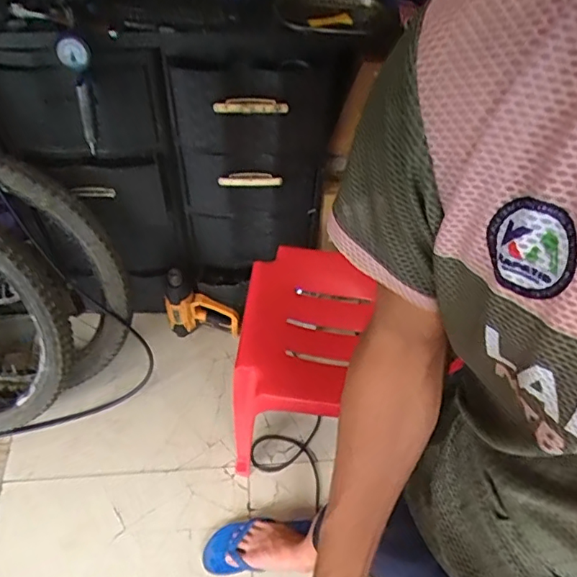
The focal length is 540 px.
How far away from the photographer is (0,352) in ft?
4.905

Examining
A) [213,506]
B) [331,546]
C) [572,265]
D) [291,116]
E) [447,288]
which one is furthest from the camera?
[213,506]

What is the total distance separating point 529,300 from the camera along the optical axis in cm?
25.1

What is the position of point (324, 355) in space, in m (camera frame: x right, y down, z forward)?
(0.077, 0.140, 1.138)

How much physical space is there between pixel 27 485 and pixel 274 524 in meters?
0.601

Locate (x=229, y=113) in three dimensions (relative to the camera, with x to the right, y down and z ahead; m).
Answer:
(-0.109, -0.326, 1.005)

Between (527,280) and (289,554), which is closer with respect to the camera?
(527,280)

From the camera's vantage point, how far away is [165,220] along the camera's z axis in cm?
125.0

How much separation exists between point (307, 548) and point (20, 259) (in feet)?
2.738

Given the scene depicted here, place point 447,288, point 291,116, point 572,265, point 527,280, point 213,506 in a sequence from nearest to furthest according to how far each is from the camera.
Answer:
point 572,265
point 527,280
point 447,288
point 291,116
point 213,506

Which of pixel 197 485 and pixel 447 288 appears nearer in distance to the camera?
pixel 447 288

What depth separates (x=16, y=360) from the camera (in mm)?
1538

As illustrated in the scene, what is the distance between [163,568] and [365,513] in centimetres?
93.5

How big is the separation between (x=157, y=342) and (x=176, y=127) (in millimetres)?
671

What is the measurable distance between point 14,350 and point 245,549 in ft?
2.830

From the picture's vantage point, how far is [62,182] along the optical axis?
109.0cm

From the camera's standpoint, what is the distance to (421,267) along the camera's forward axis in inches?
13.63

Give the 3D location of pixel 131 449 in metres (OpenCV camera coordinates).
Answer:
(-0.393, 0.402, 1.348)

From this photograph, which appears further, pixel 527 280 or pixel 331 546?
pixel 331 546

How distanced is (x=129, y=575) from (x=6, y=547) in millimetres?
289

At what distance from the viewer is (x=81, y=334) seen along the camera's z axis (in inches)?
52.22

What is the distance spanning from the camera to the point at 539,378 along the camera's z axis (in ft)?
0.880

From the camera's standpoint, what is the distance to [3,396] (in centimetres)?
140.3
